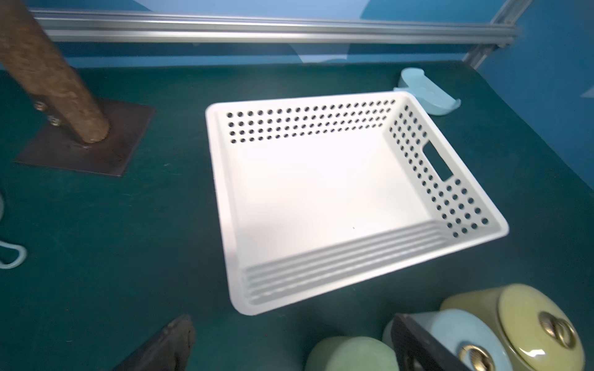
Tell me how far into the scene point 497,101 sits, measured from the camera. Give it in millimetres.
525 mm.
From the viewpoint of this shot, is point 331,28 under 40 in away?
Yes.
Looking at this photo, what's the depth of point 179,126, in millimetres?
356 mm.
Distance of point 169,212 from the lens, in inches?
11.3 in.
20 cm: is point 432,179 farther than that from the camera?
Yes.
